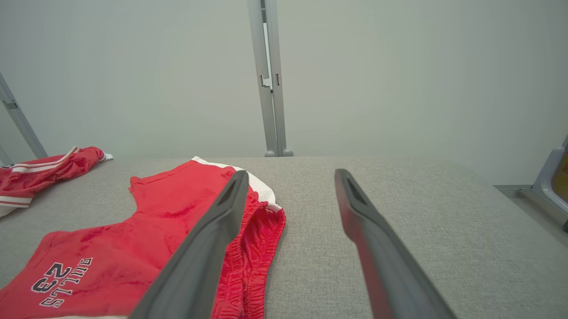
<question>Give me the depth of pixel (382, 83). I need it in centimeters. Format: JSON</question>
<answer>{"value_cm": 64.1}</answer>
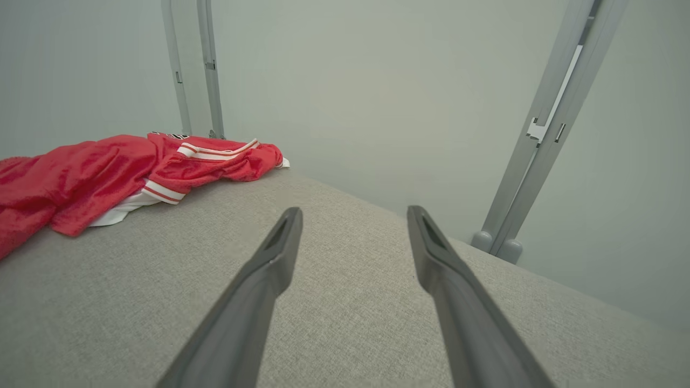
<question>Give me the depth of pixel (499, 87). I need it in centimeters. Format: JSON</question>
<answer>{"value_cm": 48.1}</answer>
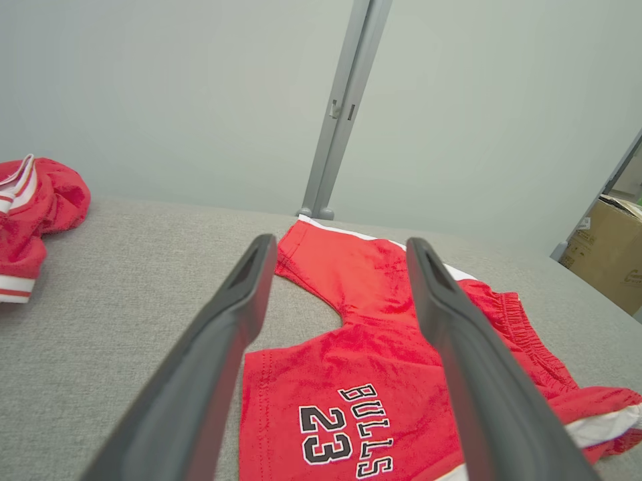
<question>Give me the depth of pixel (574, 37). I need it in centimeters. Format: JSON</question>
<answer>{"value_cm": 71.4}</answer>
